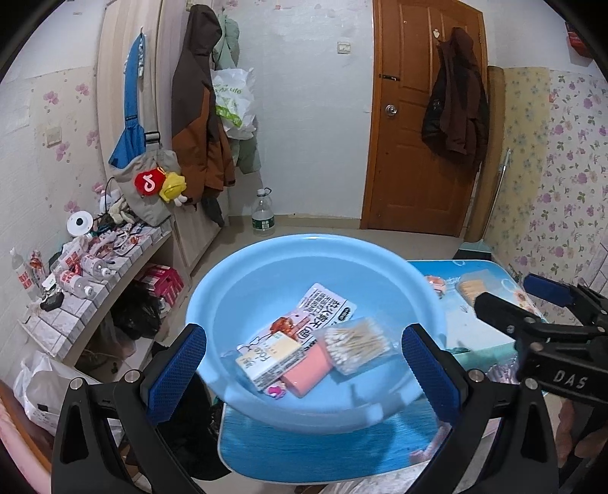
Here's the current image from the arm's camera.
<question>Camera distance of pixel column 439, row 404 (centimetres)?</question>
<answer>Around 6.2 centimeters.</answer>
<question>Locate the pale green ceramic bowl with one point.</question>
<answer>I can't spot any pale green ceramic bowl.</answer>
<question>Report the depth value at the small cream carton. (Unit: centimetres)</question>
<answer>Around 20.1 centimeters.</answer>
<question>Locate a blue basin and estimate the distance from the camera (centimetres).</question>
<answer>column 266, row 262, 29.1 centimeters</answer>
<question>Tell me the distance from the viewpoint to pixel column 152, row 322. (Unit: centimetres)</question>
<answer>Around 76.4 centimeters.</answer>
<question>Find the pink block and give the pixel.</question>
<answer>column 308, row 374</answer>
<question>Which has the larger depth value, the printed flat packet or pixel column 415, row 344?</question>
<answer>The printed flat packet.</answer>
